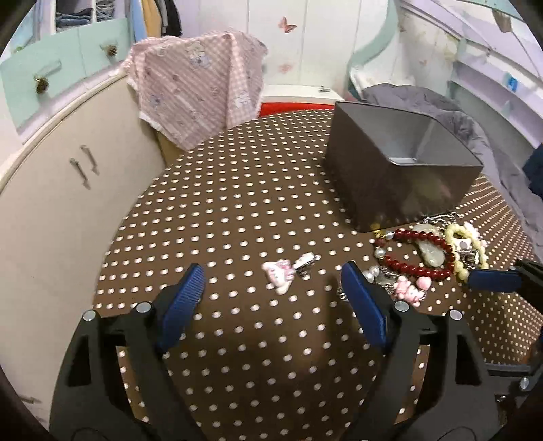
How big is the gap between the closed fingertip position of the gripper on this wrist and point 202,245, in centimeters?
5.2

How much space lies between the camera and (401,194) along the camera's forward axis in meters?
0.127

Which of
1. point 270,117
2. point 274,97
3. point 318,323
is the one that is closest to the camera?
point 318,323

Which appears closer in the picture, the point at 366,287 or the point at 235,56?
the point at 366,287

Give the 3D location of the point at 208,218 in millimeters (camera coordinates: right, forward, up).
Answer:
(-50, 159, -6)

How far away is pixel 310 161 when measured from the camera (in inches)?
8.26

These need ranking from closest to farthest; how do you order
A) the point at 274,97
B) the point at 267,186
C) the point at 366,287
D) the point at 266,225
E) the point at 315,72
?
the point at 366,287, the point at 266,225, the point at 267,186, the point at 274,97, the point at 315,72

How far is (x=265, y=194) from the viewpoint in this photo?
0.178 m

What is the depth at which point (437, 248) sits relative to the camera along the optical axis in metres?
0.132

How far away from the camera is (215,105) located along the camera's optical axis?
30.96 inches

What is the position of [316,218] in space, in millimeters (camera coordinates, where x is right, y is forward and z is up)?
(34, 162, -6)

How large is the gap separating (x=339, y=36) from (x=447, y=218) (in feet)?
5.210

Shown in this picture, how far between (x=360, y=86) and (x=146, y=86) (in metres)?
1.306

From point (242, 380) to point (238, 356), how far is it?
1.5cm

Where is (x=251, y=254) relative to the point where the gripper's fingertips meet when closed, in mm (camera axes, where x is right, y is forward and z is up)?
(-14, 10, 5)

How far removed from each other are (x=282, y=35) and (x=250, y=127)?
4.568 feet

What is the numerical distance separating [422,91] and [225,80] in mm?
1363

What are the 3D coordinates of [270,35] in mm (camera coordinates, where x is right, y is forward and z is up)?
(-11, 1085, 1212)

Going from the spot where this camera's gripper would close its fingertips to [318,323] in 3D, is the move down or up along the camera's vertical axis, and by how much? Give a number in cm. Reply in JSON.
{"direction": "down", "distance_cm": 3.3}

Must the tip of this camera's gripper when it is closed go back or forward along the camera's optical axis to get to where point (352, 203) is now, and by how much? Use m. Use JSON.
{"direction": "forward", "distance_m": 0.028}

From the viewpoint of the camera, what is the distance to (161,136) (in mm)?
905

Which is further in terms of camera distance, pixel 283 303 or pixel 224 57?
pixel 224 57

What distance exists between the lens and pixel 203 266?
133 mm

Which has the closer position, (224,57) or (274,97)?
(224,57)

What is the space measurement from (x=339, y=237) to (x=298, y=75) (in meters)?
1.572

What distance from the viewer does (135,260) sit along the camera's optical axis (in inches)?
5.16

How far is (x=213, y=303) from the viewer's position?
0.117m
